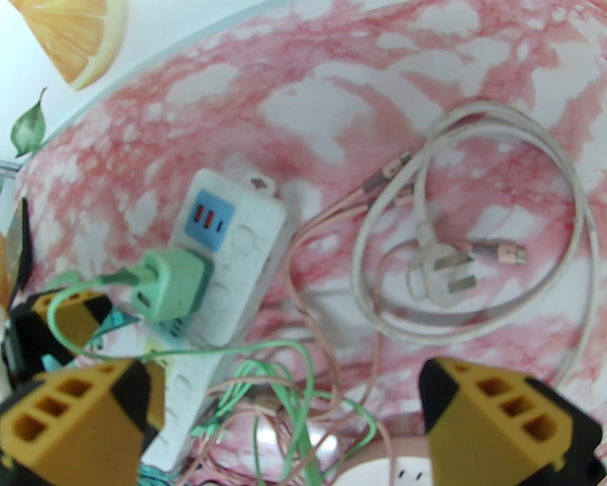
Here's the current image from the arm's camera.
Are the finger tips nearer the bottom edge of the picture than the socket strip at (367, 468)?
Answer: no
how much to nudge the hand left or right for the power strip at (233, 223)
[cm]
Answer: left: 3.5 cm
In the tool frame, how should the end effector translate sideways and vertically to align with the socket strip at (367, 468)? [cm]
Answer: right: 5.2 cm and down: 12.1 cm
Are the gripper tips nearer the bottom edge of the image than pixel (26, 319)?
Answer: yes
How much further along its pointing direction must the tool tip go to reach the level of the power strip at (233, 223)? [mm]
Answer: approx. 124 mm
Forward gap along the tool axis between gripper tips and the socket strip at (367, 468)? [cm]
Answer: approx. 0.8 cm
